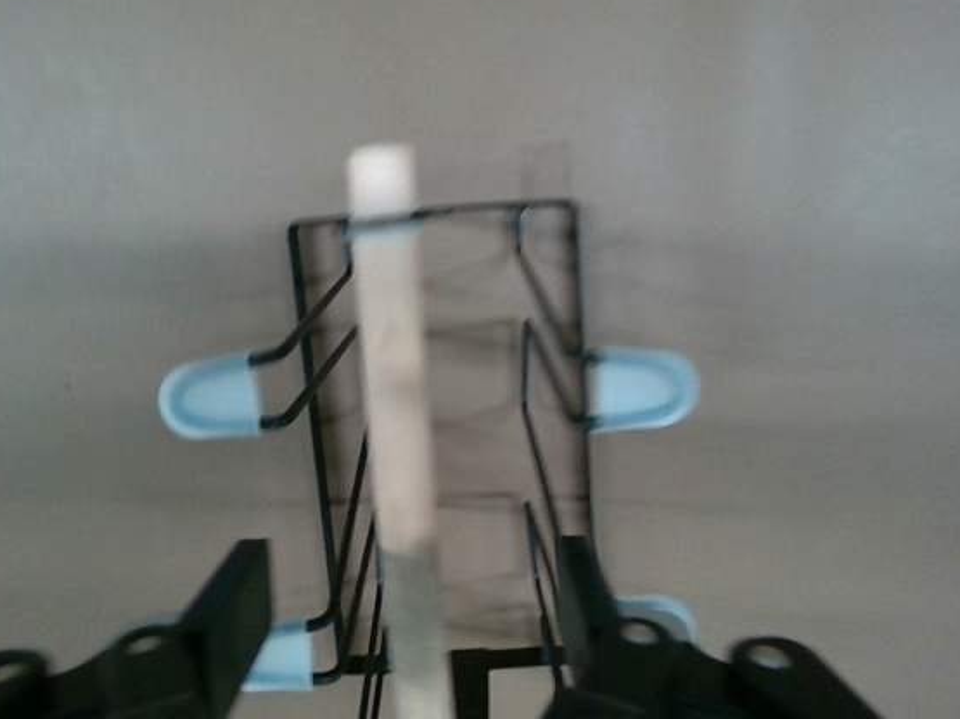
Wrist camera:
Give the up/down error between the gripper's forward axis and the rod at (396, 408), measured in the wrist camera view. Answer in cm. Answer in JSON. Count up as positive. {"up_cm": 4.1}
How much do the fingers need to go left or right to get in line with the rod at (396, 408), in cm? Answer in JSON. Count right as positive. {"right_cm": -0.3}
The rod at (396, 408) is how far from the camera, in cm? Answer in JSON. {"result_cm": 15.3}
